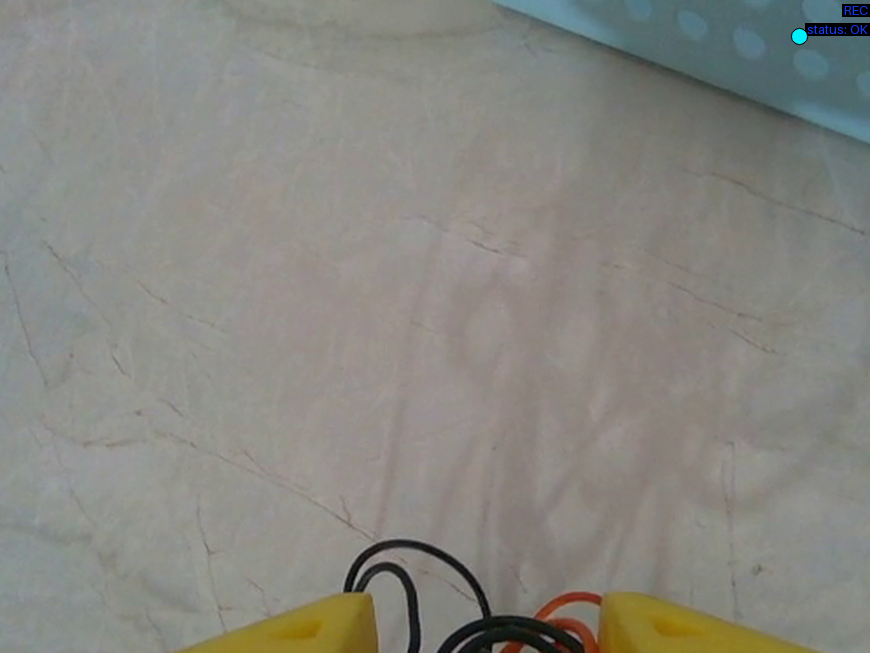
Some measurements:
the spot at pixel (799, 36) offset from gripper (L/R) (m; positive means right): 0.067
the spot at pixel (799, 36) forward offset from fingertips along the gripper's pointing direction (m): 0.095
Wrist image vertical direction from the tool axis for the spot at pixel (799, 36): up
